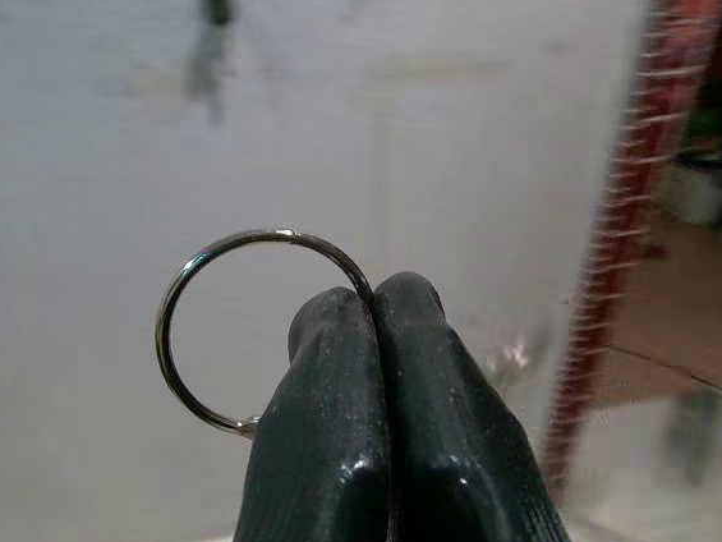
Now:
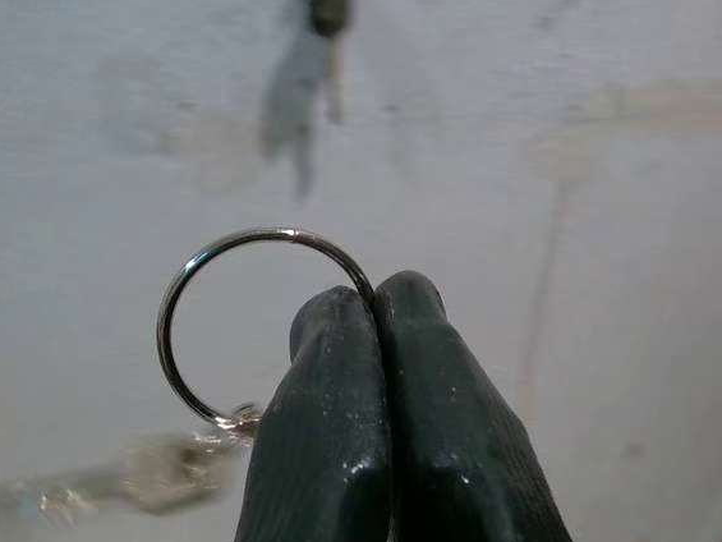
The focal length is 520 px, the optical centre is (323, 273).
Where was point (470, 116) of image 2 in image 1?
[313, 75]
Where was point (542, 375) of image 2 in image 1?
[392, 258]
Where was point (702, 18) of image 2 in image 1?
[439, 17]
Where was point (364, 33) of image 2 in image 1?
[243, 25]
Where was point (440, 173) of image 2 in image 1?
[299, 110]
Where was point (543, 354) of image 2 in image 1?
[390, 242]
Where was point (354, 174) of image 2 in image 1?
[246, 110]
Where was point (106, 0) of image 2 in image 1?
[96, 7]
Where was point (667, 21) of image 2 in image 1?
[419, 18]
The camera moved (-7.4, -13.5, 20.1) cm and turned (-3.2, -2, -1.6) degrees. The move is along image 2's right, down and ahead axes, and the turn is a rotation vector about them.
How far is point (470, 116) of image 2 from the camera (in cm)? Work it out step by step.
In image 1: (313, 75)
Lens distortion: small
Corrected for the turn = (313, 75) rotated by (3.2, 2, 1.6) degrees = (337, 41)
Parallax in x = 337 - 470 = -133 px
Pixels from centre = 337 - 323 = 14 px
Depth = (focal length * move right - pixels from centre * move ahead) / parallax = (520 * (-7.4) - 14 * 20.1) / (-133) = (-3848 - 281.4) / (-133) = -4129.4 / (-133) = 31.0 cm
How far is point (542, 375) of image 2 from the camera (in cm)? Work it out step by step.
In image 1: (392, 258)
Lens distortion: small
Corrected for the turn = (392, 258) rotated by (3.2, 2, 1.6) degrees = (412, 231)
Parallax in y = 231 - 375 = -144 px
Pixels from centre = 231 - 273 = -42 px
Depth = (focal length * move down - pixels from centre * move ahead) / parallax = (520 * (-13.5) - (-42) * 20.1) / (-144) = (-7020 - (-844.2)) / (-144) = -6175.8 / (-144) = 42.9 cm
